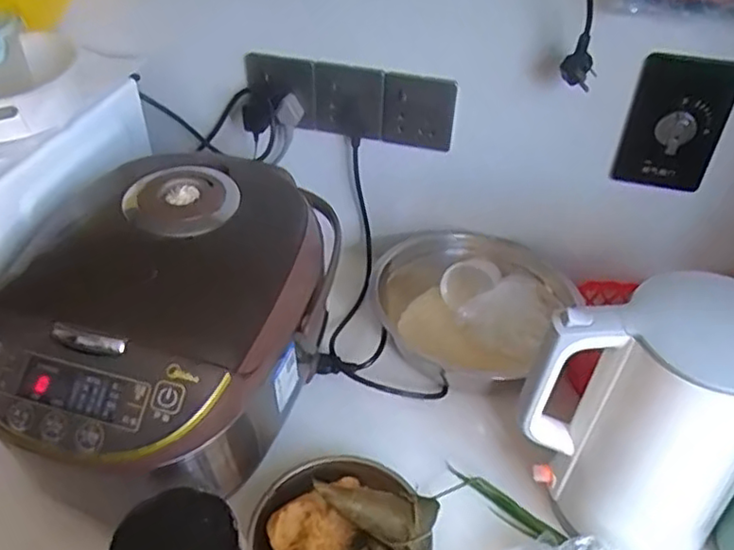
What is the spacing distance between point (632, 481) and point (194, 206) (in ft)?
1.483

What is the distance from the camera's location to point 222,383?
0.507 metres

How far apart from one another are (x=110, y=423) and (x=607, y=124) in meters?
0.593

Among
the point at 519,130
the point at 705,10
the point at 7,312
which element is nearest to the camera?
the point at 7,312

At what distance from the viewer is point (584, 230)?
0.815 metres

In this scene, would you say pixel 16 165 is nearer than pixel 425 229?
Yes

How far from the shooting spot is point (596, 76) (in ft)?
2.225

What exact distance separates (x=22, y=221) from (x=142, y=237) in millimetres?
146

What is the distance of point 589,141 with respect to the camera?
0.745m

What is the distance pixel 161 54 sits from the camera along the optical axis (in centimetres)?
82.5

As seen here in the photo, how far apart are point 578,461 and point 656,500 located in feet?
0.238

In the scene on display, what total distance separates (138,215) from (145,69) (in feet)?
1.027

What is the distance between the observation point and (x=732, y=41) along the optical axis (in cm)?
63.9

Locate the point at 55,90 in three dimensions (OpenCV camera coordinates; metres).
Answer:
(-0.325, -0.193, 0.679)

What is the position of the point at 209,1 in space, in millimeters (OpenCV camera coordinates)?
(-195, -339, 805)

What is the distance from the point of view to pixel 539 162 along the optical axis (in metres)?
0.770

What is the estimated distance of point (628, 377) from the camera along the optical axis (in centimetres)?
50.7

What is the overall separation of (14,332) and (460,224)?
0.516 metres

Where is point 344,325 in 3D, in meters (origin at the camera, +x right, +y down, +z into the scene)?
(-0.028, 0.064, 0.827)

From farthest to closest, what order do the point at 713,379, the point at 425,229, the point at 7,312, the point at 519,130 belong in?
the point at 425,229
the point at 519,130
the point at 7,312
the point at 713,379

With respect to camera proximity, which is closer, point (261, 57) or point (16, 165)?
point (16, 165)

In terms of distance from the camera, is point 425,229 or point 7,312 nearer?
point 7,312

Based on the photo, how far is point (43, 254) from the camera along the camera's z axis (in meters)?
0.607
